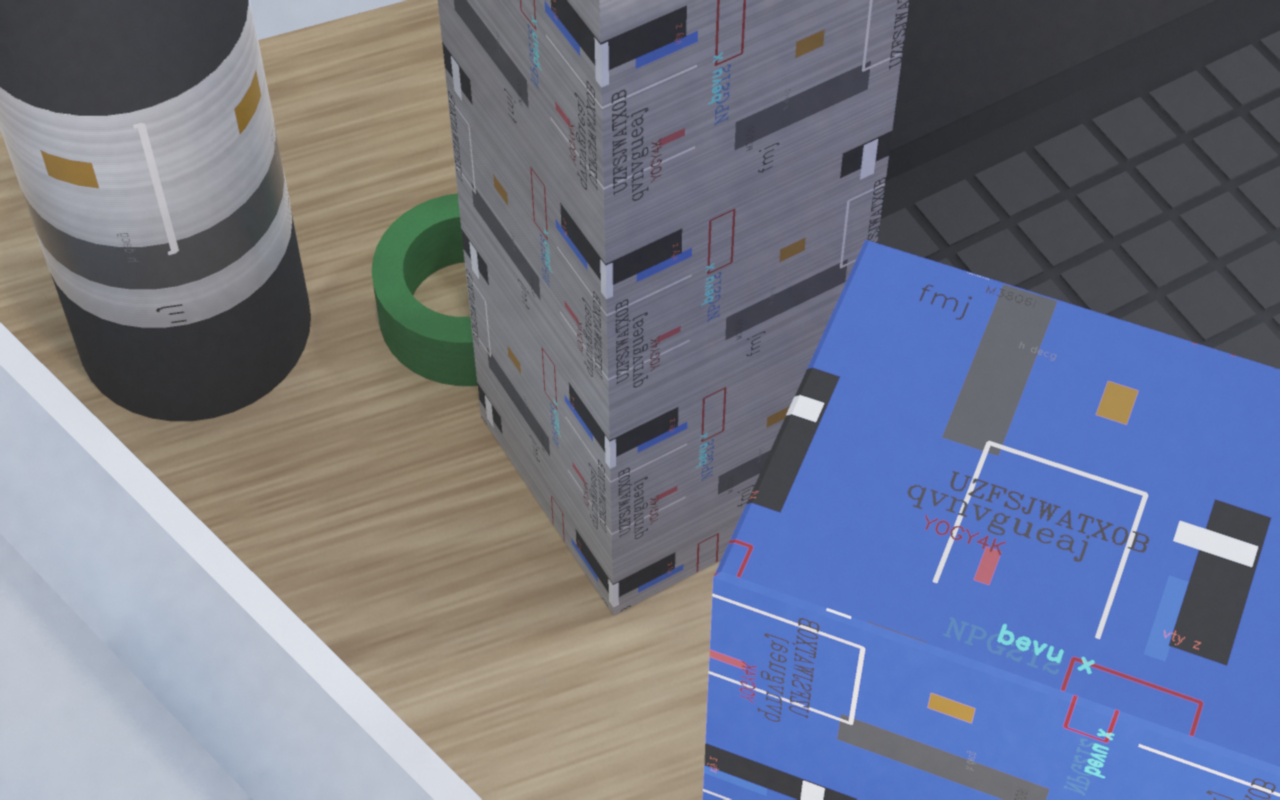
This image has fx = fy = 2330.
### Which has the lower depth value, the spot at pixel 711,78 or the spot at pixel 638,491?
Between the spot at pixel 711,78 and the spot at pixel 638,491, the one more in the foreground is the spot at pixel 711,78.

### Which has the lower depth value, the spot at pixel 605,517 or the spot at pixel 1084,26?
Between the spot at pixel 605,517 and the spot at pixel 1084,26, the one more in the foreground is the spot at pixel 605,517.

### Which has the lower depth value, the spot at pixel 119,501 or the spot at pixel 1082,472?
Between the spot at pixel 119,501 and the spot at pixel 1082,472, the one more in the foreground is the spot at pixel 1082,472.

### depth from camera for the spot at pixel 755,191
In this image, the depth of the spot at pixel 755,191 is roughly 448 millimeters.

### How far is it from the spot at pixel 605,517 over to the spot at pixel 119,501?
The estimated distance from the spot at pixel 119,501 to the spot at pixel 605,517 is 120 millimeters.

